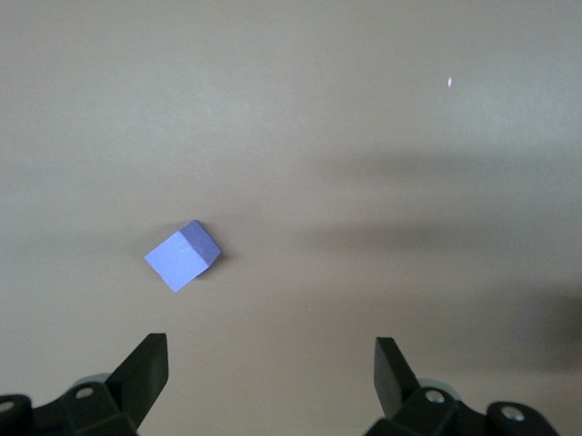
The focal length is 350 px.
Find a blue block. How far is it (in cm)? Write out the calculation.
Position in the image: (188, 252)
Opposite edges: (160, 275), (208, 236)
Apparent span = √((208 - 160)² + (275 - 236)²) = 62 px
Real span ≈ 7.8 cm
Depth = focal length · real span / apparent span = 350 · 7.8 / 62 = 44.0 cm
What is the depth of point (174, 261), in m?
0.44
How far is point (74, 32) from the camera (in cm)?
43.4
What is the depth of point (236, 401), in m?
0.55
